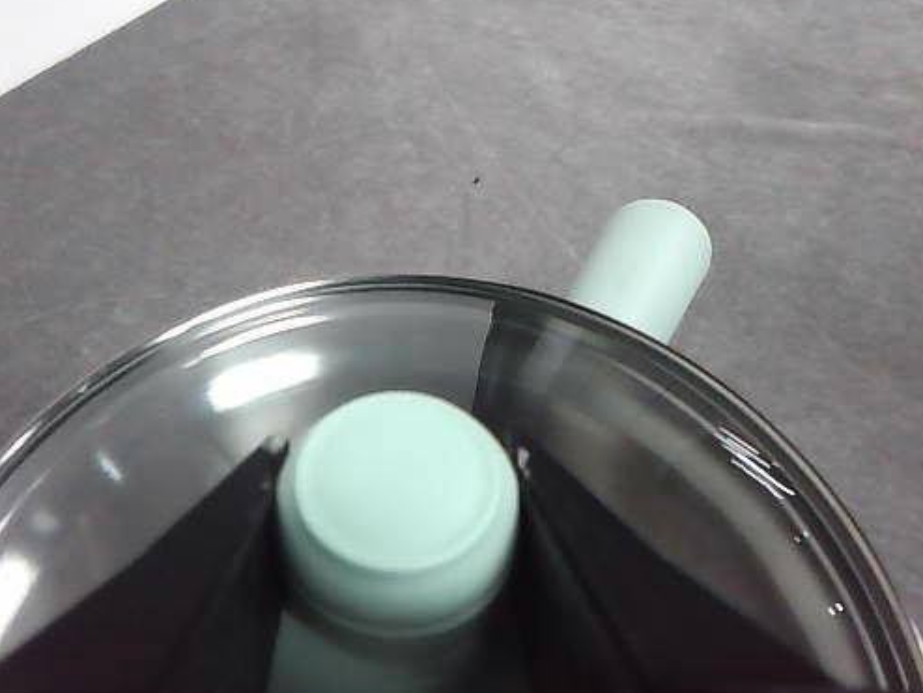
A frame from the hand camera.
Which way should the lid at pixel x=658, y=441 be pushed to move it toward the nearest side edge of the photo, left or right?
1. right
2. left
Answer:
1.
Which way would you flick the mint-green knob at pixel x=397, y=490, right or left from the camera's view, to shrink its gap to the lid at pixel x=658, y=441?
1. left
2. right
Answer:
2.
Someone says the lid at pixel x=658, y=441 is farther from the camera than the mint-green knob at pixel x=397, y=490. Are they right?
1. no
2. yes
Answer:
2.
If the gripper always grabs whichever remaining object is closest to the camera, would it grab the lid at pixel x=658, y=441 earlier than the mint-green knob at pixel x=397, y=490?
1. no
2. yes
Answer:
1.
